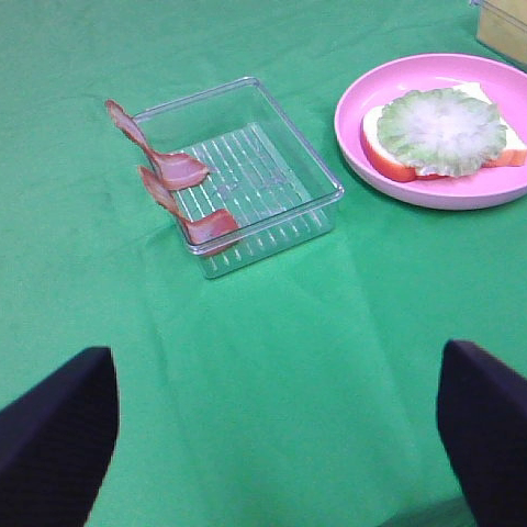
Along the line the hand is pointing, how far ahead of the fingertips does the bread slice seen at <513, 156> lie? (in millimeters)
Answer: 378 mm from the fingertips.
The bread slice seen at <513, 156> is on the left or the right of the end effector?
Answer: Right for the bread slice seen at <513, 156>.
